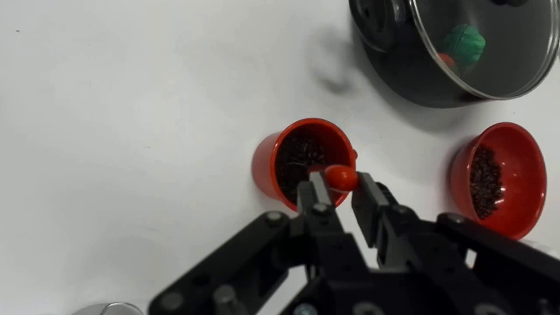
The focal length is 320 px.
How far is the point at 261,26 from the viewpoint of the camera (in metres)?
0.375

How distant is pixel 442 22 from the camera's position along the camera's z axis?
472 mm

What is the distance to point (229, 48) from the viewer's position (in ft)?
1.182

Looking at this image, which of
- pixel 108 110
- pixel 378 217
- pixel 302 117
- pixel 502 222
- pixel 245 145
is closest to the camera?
pixel 378 217

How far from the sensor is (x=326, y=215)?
0.405 ft

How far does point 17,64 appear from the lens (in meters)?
0.290

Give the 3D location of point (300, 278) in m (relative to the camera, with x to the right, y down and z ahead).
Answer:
(0.026, 0.147, 0.390)

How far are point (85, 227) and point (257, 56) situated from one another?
0.253 m

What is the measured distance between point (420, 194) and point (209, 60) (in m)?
0.337

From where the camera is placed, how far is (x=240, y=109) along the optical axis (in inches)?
14.36

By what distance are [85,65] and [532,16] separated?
1.793 ft

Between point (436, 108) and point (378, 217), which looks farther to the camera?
point (436, 108)

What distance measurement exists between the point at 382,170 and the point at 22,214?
1.312 feet

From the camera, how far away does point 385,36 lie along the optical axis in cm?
30.7

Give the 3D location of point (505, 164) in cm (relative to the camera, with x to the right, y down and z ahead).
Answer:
(35.8, 1.1, 50.9)

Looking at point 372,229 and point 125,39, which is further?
point 125,39

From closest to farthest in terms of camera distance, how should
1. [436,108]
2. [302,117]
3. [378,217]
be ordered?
[378,217] < [302,117] < [436,108]

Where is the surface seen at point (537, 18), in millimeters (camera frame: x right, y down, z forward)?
(341, -185, 425)

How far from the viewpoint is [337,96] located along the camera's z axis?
0.411 meters

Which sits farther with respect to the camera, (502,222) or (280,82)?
(502,222)

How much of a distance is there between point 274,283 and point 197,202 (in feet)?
0.794

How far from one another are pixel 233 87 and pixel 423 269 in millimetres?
308

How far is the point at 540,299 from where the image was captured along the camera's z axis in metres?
0.096
